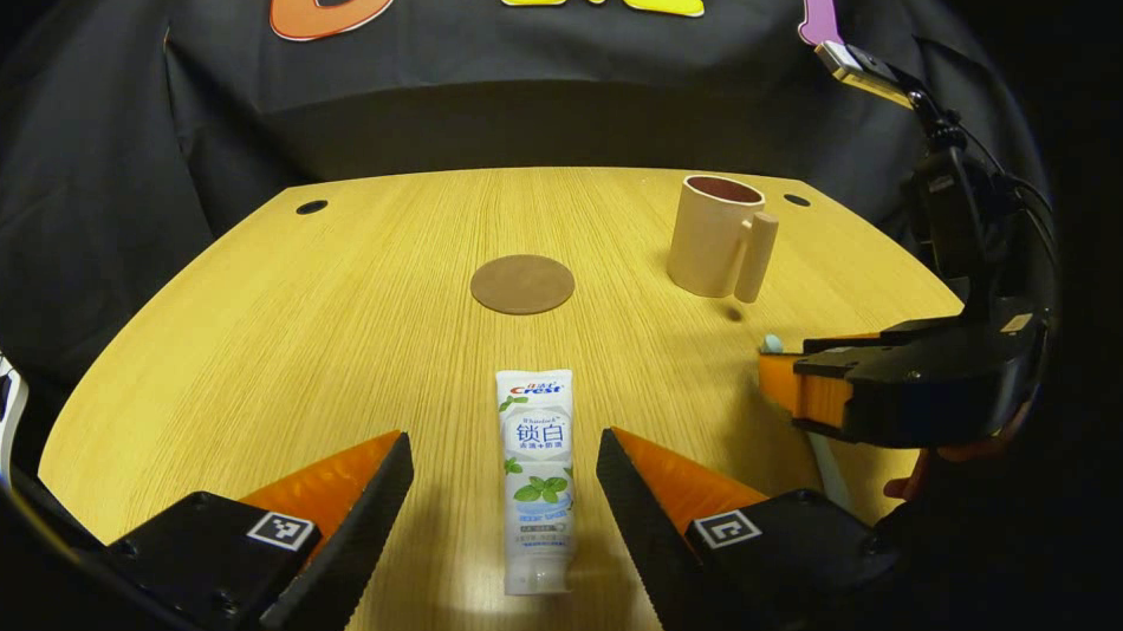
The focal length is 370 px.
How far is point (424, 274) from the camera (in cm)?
31.5
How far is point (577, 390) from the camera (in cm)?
21.1
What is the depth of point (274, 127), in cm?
49.1
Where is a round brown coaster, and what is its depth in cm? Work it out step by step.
Pixel: (521, 284)
Edges: (471, 284), (573, 284)
Span in the image = 573 − 471 = 102 px
Physical span ≈ 8.3 cm
Distance = focal length × physical span / span in the image = 370 × 8.3 / 102 = 30.1 cm
